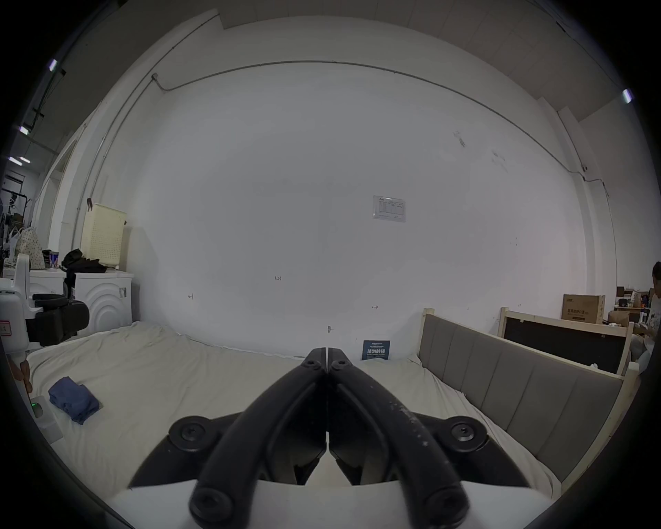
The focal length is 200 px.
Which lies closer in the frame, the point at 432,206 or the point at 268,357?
the point at 268,357

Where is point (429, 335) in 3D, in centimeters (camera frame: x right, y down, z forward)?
(57.3, 40.9, 100.2)

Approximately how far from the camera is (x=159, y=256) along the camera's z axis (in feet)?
3.763

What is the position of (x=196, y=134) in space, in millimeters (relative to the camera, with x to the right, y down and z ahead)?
(-1182, -1148, 1194)

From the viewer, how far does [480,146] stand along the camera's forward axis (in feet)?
4.304

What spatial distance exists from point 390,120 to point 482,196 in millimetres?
996

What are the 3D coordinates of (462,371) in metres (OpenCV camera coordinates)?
(0.556, 0.446, 0.622)

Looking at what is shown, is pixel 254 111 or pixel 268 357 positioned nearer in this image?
pixel 268 357

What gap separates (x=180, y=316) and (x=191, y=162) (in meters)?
1.211

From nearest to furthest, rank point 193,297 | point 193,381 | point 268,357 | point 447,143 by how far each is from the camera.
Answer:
point 193,381
point 268,357
point 193,297
point 447,143

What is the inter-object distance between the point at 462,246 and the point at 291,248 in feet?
4.015

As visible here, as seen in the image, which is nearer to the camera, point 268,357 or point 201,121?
point 268,357

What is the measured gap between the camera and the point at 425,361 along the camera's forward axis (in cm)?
95.3

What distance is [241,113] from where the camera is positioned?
121.7 cm

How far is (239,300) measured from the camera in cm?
115.4

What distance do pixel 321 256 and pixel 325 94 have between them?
4.620ft

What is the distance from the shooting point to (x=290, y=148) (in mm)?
1219

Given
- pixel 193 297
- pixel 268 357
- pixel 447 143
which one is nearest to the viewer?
pixel 268 357

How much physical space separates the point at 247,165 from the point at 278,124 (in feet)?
1.390

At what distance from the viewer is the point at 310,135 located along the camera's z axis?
1.231m

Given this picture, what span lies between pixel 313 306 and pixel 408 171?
3.792ft

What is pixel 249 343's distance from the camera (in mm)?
1136

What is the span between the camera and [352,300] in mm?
1186
